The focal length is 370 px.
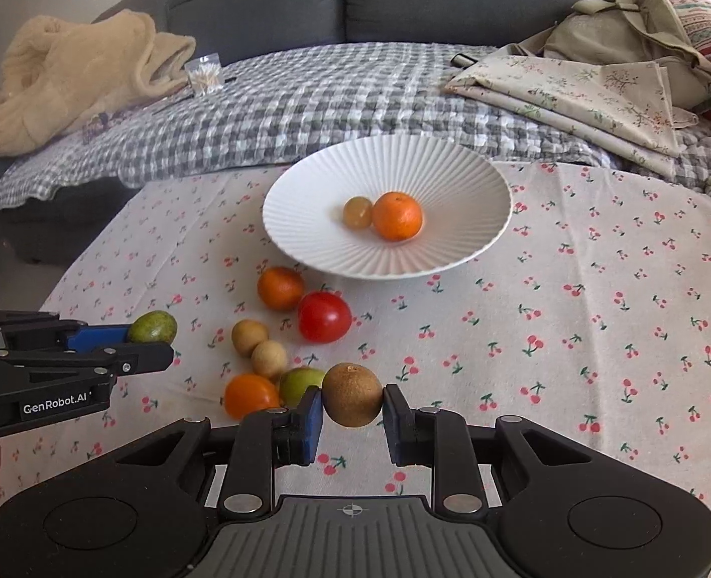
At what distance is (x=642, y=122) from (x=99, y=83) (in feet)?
4.397

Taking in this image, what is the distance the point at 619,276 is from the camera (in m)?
0.258

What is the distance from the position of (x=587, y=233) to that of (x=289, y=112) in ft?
1.297

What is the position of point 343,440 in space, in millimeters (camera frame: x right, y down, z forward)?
(-7, 91, 214)

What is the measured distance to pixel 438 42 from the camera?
710 millimetres

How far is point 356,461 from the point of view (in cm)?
20.3

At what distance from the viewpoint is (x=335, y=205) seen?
354 mm

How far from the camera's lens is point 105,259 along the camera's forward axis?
0.405m

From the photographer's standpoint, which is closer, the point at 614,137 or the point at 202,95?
the point at 614,137

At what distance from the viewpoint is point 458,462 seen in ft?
0.227

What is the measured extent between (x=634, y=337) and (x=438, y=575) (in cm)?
26.5

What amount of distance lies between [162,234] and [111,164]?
326 mm

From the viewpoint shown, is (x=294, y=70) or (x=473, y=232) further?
(x=294, y=70)

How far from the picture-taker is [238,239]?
1.232ft

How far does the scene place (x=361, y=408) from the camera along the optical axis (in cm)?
12.8

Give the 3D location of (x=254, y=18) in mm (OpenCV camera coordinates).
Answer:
(-271, -738, 798)

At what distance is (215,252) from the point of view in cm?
36.9

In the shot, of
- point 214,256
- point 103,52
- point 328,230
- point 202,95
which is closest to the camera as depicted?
point 328,230

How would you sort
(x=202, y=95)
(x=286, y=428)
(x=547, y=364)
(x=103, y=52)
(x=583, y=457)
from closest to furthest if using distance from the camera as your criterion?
(x=583, y=457) < (x=286, y=428) < (x=547, y=364) < (x=202, y=95) < (x=103, y=52)

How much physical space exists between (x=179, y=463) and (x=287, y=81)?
61.8 cm

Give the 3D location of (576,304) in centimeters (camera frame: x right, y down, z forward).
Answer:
(16.9, 1.0, 25.1)

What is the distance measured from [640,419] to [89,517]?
0.885 feet

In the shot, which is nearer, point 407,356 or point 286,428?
point 286,428
